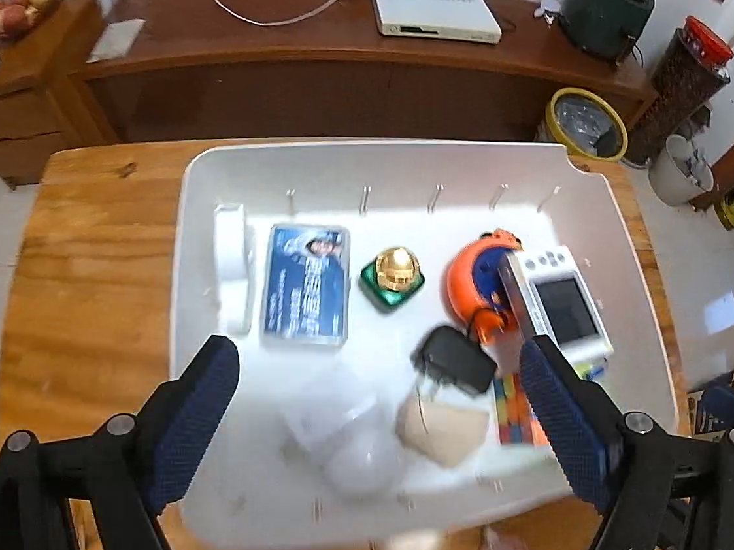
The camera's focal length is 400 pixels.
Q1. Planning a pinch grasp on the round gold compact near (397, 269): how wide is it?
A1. Approximately 30 mm

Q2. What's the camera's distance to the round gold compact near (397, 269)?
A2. Approximately 265 mm

